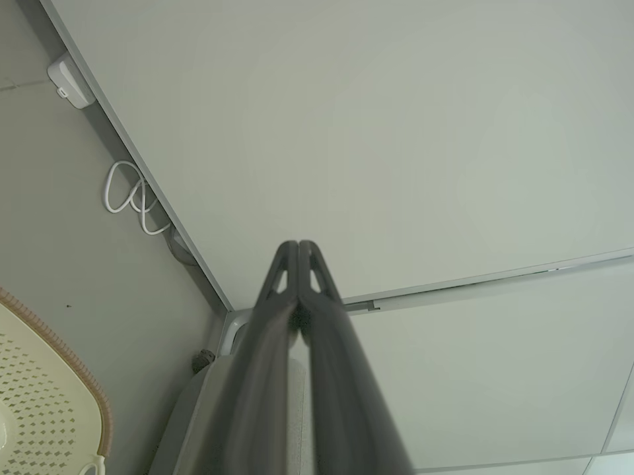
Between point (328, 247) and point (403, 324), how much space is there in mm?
357

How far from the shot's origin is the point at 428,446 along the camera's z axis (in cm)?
135.3

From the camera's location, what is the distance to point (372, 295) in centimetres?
90.9

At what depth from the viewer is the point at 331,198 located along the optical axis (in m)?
0.74

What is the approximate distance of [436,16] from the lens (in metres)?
0.53

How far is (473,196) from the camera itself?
0.72 meters

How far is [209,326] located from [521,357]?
0.96 meters

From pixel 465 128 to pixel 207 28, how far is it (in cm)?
52.0

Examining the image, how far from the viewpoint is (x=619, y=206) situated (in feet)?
2.36

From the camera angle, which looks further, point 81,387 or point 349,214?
point 349,214

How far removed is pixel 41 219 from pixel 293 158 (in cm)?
47.1

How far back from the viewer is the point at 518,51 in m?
0.56

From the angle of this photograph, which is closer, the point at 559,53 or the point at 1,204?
the point at 1,204

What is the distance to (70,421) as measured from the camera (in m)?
0.40

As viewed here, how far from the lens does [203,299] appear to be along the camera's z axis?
0.96m

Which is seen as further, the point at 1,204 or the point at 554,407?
the point at 554,407

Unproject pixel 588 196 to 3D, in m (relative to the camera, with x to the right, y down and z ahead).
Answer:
(0.601, -0.091, 0.708)

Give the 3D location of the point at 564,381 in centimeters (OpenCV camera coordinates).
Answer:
(80.7, 47.1, 105.5)

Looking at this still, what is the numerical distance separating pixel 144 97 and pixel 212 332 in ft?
2.19

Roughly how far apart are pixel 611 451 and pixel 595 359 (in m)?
0.65

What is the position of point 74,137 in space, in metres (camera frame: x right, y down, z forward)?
(-0.489, -0.202, 0.617)

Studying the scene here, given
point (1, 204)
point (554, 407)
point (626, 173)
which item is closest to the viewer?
point (1, 204)

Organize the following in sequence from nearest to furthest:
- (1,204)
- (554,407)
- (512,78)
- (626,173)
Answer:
1. (1,204)
2. (512,78)
3. (626,173)
4. (554,407)
